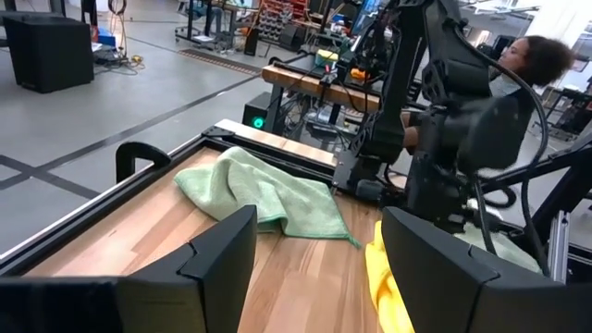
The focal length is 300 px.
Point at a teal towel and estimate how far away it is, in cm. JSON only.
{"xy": [228, 184], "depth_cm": 49.3}
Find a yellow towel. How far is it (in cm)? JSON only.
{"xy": [387, 300], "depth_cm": 39.6}
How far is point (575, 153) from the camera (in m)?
0.508
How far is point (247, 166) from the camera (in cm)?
54.4
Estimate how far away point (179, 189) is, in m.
0.519
